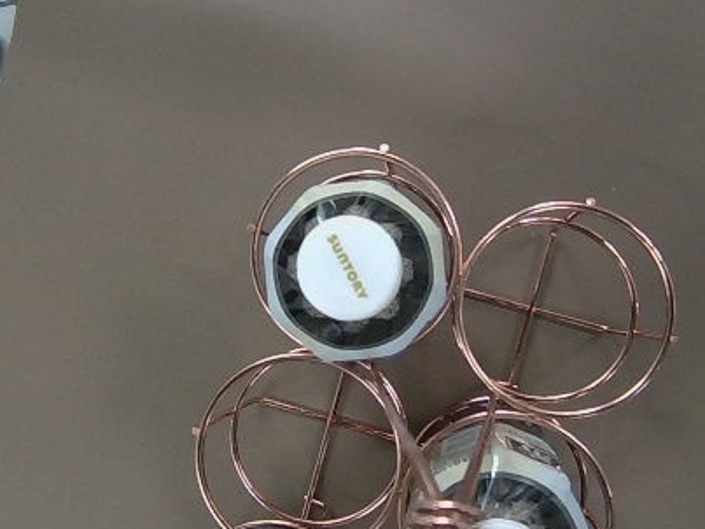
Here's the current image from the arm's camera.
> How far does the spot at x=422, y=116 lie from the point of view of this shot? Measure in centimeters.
approximately 44.8 centimeters
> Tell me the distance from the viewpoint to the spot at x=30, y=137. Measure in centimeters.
approximately 46.7 centimeters
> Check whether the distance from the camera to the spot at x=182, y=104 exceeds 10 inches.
yes
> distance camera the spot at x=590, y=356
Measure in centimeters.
approximately 43.4 centimeters
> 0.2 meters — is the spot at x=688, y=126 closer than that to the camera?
no
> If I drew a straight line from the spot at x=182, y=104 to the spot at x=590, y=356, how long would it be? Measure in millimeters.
approximately 263 millimeters
